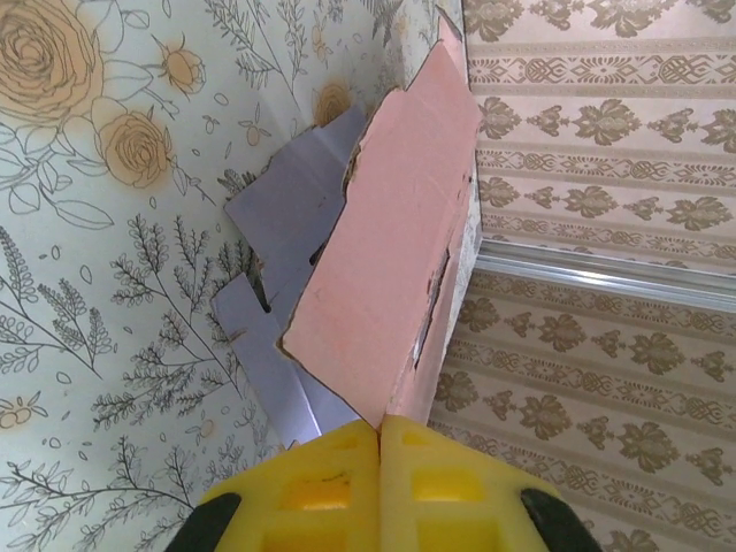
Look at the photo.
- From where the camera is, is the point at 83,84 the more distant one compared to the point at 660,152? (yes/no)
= No.
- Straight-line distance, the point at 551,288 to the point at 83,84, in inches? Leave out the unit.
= 29.4
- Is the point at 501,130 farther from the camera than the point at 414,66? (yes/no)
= Yes.
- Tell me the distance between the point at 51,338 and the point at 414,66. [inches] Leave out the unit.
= 13.2
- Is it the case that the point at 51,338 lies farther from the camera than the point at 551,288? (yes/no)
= No.
